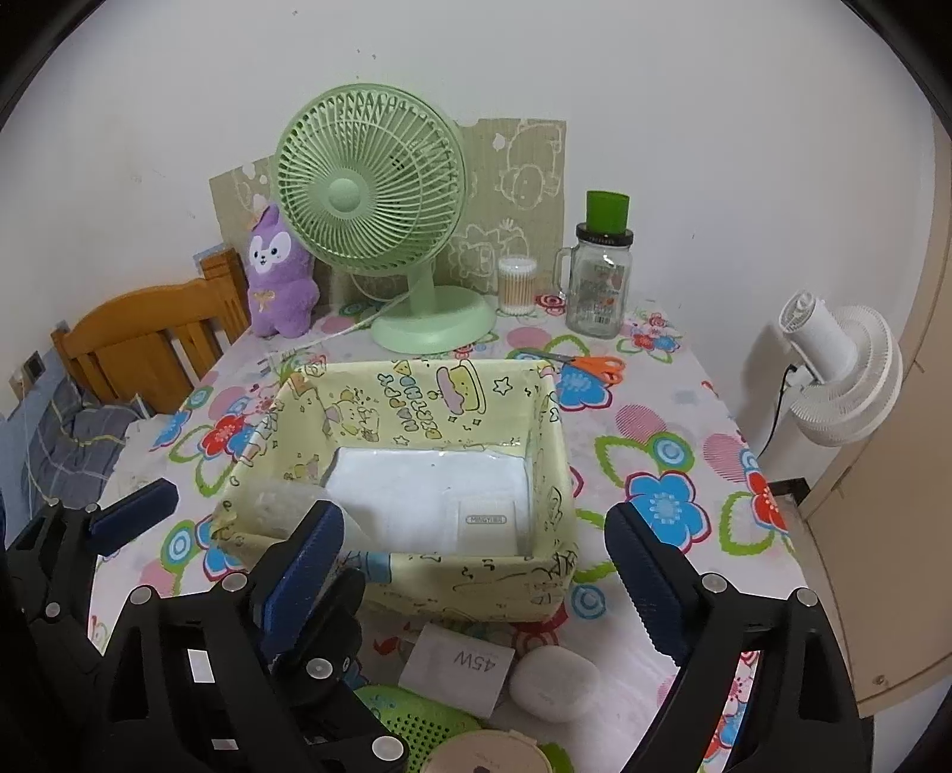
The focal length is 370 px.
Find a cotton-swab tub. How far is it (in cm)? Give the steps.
Location: (515, 286)
Opposite edges: (497, 285), (534, 285)
Size in pixels = 534 − 497 = 37 px
Real size ≈ 5.1 cm
Depth = focal length × real size / size in pixels = 370 × 5.1 / 37 = 51.0 cm
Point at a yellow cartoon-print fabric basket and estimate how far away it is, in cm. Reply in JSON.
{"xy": [410, 571], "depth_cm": 14.9}
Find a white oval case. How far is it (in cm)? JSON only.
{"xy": [554, 684], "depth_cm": 16.1}
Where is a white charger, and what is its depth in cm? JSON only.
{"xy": [487, 525], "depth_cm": 26.3}
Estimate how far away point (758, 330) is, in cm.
58.0
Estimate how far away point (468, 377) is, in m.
0.264
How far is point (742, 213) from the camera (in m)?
0.437
